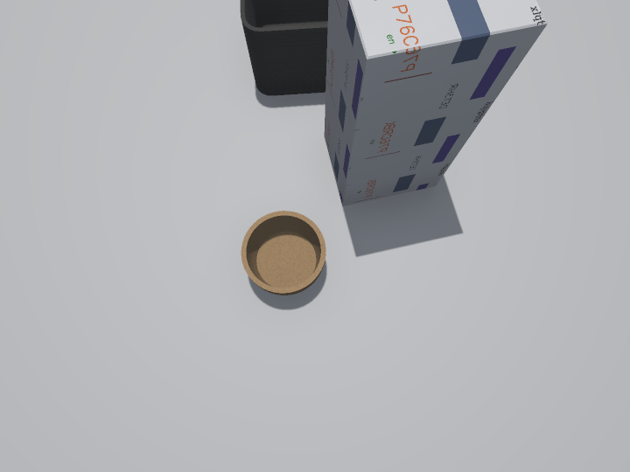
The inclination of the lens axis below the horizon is 74 deg.
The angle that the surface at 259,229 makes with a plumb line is 5 deg.
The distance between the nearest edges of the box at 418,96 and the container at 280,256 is 1.4 in.
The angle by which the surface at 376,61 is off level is 89 deg.
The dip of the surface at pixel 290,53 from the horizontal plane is 90 deg.
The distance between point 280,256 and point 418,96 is 7.1 in.
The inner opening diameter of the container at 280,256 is 2.2 in.
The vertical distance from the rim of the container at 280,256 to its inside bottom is 1.2 in.
